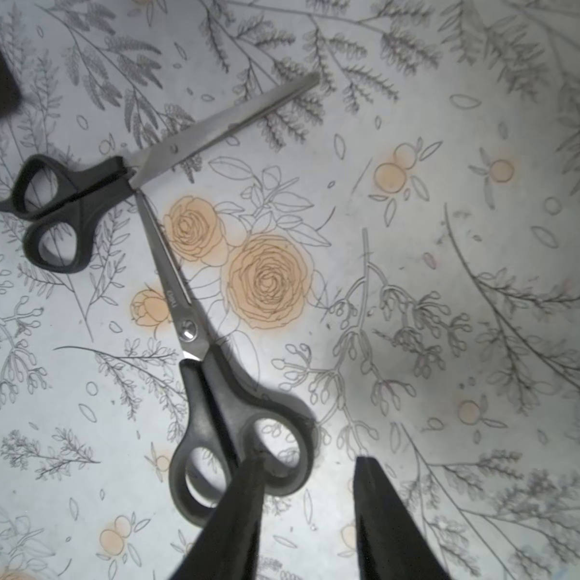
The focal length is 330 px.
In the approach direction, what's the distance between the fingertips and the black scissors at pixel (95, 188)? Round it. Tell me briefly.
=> 9cm from the fingertips.
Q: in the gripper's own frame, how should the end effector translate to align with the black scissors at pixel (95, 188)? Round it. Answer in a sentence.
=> Go 10cm left and 6cm up.
